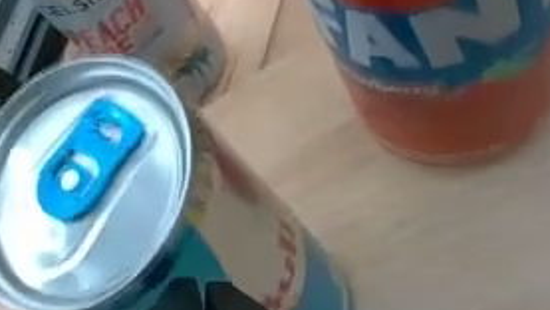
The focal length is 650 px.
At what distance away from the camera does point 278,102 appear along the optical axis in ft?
0.879

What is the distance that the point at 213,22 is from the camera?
0.334 metres

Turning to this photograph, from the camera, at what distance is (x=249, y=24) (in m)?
0.342

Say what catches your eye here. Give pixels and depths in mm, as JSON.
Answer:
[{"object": "slim blue-and-silver can", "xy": [78, 189], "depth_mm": 112}]

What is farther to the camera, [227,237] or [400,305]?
[400,305]

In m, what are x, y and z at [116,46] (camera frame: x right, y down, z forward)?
(-0.069, -0.047, 0.275)

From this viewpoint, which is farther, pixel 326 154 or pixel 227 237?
pixel 326 154

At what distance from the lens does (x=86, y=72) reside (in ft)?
0.400

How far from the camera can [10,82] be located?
0.215 m

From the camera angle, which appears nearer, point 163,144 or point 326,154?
point 163,144

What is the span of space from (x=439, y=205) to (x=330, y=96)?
0.060 metres

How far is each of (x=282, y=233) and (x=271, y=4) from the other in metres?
0.213

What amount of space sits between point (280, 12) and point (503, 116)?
6.49 inches

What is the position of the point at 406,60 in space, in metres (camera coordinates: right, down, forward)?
(0.031, -0.023, 0.168)

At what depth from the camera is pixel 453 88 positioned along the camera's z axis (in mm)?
179

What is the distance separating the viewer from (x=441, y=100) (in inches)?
7.25

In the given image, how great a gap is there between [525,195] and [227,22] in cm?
18.1

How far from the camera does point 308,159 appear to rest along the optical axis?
0.833ft
